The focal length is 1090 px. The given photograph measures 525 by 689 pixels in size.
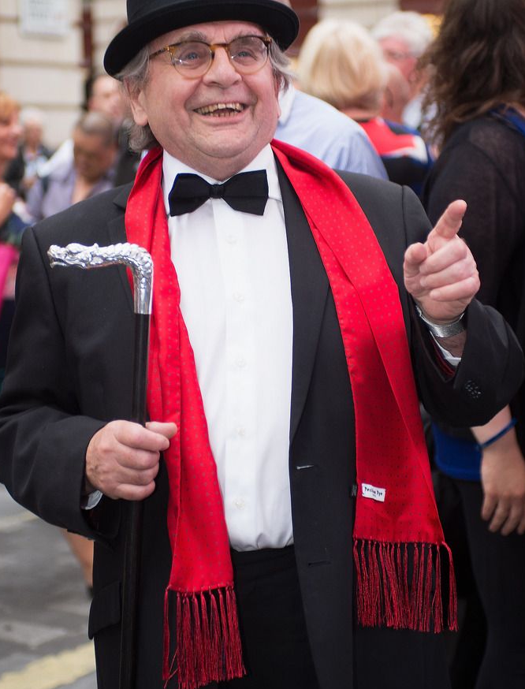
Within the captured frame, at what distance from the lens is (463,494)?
2.87 meters

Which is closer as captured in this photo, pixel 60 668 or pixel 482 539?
pixel 482 539

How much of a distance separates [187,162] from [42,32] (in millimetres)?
11360

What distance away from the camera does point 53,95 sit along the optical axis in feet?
43.1

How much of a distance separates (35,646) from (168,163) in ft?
8.77

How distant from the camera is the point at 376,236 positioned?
2170 millimetres

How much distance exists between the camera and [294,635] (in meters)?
2.09

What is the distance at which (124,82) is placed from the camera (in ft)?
7.55

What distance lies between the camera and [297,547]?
2011 mm

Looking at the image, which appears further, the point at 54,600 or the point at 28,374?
the point at 54,600

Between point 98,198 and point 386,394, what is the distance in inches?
29.7

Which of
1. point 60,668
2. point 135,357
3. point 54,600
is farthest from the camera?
point 54,600

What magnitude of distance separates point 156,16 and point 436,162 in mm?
1037

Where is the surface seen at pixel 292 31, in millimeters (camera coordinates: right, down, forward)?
(61, -647, 2247)

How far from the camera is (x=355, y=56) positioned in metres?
4.02

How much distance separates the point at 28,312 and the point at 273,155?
61 centimetres

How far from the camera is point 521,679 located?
2.76m

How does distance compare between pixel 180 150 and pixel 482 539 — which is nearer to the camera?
pixel 180 150

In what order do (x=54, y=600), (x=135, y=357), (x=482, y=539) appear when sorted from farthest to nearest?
(x=54, y=600), (x=482, y=539), (x=135, y=357)

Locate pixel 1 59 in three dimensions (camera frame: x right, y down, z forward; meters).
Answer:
(-3.01, -3.29, 12.52)

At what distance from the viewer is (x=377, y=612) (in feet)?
6.74

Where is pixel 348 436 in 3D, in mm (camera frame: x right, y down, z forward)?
(163, 174, 2075)

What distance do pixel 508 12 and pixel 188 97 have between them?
1044mm
